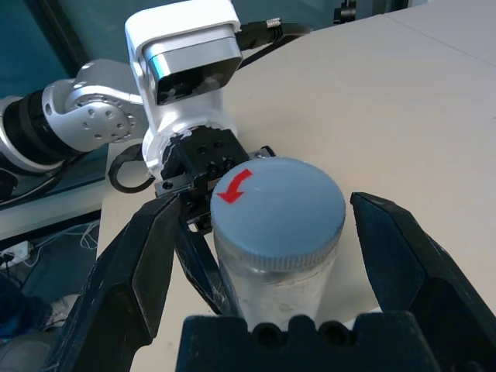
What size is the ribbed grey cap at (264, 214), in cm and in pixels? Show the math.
Physical size ≈ 5.1 cm
Opposite edges: (211, 214), (345, 214)
Apparent size = 345 − 211 = 134 px
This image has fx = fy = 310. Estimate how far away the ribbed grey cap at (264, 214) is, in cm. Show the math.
Depth = focal length × physical size / apparent size = 310 × 5.1 / 134 = 11.8 cm
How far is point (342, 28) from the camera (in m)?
0.689
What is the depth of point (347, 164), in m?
0.364
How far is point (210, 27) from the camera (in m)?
0.156
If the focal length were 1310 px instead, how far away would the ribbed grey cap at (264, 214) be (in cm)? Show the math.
Depth = focal length × physical size / apparent size = 1310 × 5.1 / 134 = 49.9 cm
